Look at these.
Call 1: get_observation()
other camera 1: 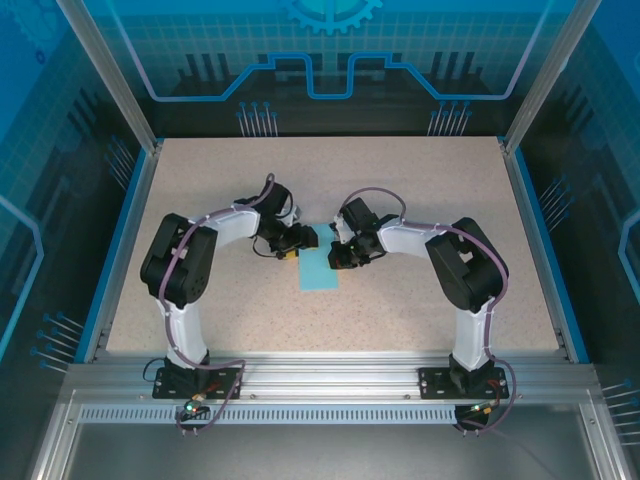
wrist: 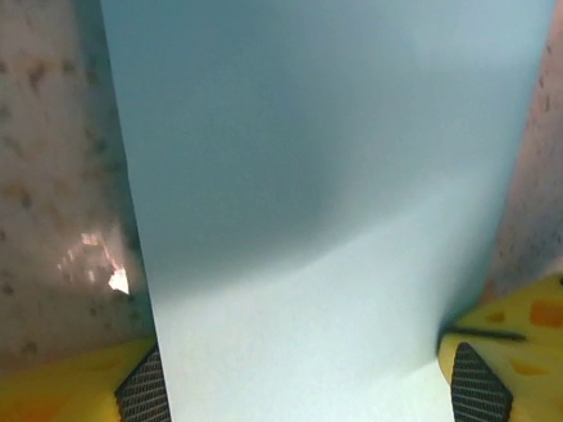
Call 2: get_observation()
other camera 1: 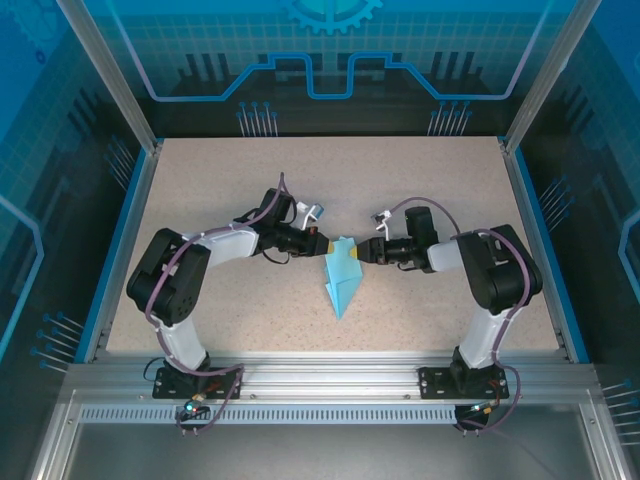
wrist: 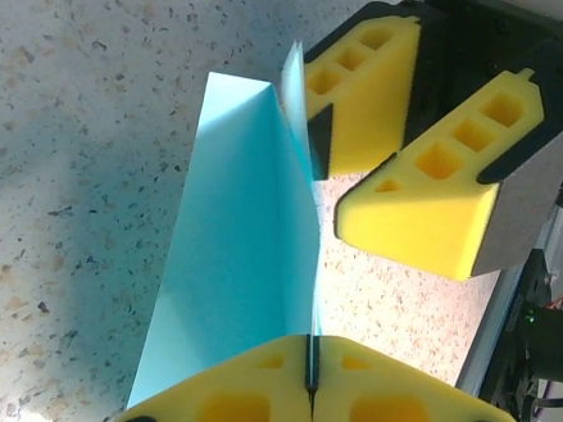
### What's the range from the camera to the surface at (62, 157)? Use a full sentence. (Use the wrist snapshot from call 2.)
The surface at (62, 157) appears at a camera distance of 14.3 cm.

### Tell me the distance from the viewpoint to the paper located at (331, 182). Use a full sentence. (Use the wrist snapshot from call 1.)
The distance between the lens and the paper located at (331, 182) is 10.4 cm.

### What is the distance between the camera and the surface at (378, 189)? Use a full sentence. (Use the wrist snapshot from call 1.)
Relative to the camera, the surface at (378, 189) sits at a depth of 11.2 cm.

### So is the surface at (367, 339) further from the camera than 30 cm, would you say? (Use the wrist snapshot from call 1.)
No.

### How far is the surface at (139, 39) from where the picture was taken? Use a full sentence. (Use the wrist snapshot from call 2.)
In camera coordinates, the surface at (139, 39) has a depth of 16.1 cm.

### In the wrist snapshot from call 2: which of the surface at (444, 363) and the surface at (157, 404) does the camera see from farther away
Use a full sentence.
Of the surface at (444, 363) and the surface at (157, 404), the one farther from the camera is the surface at (444, 363).

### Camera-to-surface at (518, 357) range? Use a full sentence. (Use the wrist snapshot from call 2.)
The surface at (518, 357) has a depth from the camera of 42.6 cm.

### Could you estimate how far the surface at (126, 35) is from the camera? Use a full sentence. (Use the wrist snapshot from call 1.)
The surface at (126, 35) lies at roughly 7.2 cm from the camera.

